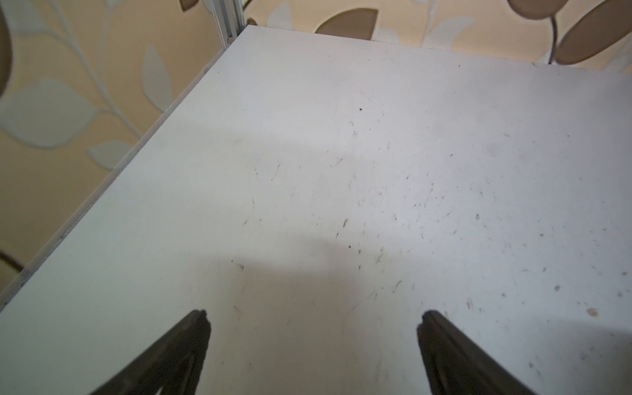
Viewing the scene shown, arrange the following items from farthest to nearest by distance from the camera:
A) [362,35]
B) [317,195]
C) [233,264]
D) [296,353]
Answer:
[362,35] → [317,195] → [233,264] → [296,353]

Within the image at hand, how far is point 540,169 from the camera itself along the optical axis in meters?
0.209

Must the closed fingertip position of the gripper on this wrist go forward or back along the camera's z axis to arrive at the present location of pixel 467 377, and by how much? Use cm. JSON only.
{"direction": "back", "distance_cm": 2.9}

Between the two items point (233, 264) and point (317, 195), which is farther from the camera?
point (317, 195)

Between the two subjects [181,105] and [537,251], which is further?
[181,105]

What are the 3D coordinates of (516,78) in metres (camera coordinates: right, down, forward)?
(0.265, -0.146, 0.290)

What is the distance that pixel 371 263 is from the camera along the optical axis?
0.160 meters

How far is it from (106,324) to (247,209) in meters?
0.108

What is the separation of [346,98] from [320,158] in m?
0.096

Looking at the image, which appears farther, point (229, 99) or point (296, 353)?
point (229, 99)

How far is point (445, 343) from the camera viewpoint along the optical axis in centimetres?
7.7

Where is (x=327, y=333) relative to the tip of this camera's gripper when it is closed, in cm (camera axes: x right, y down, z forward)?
(0.7, 2.9, 4.1)

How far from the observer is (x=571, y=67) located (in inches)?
12.03

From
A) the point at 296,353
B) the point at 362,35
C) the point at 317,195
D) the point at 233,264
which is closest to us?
the point at 296,353

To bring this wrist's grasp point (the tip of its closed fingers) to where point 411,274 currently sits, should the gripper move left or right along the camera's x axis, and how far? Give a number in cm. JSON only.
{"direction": "right", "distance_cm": 6.8}

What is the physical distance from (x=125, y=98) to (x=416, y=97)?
33.9cm

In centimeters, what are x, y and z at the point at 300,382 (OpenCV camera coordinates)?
(-0.8, 9.8, 12.4)

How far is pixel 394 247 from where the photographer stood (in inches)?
6.56

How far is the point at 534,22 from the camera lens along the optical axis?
1.004 ft

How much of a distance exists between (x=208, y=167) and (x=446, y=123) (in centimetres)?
25.1

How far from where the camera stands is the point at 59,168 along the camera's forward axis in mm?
205

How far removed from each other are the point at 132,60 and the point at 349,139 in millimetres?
261

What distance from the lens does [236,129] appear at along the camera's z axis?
0.231 m

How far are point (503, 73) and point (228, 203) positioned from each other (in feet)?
1.252

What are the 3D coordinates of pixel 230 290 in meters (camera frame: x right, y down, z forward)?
(-0.056, 0.059, 0.148)

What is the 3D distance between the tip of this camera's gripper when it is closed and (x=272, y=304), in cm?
5.9

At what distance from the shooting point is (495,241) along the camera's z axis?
0.557ft
